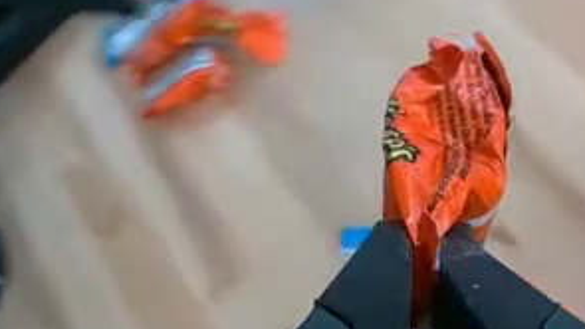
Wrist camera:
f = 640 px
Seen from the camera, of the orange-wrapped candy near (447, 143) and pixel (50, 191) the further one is pixel (50, 191).
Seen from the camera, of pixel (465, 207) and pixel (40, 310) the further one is pixel (40, 310).
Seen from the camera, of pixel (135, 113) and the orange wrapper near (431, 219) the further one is pixel (135, 113).
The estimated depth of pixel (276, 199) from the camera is 416 mm.
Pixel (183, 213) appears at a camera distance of 445 mm.
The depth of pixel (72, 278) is 472 mm.
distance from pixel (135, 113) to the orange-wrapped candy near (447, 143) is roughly 406 mm
